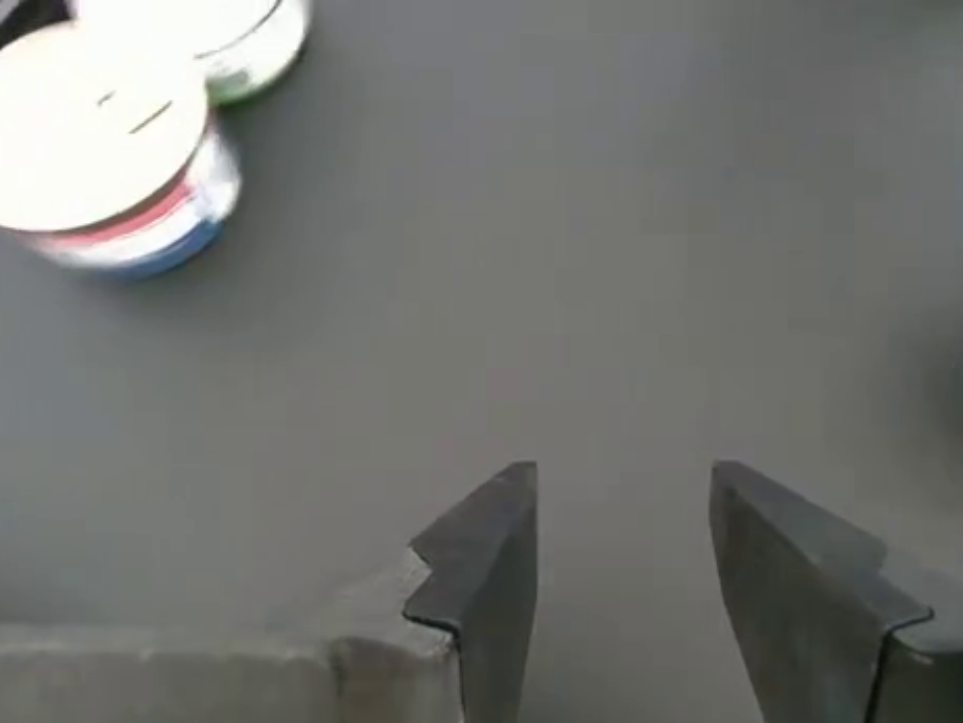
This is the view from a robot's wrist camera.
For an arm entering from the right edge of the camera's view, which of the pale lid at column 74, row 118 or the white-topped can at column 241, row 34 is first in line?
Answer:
The white-topped can
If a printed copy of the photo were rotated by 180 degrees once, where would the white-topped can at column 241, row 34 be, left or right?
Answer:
Right
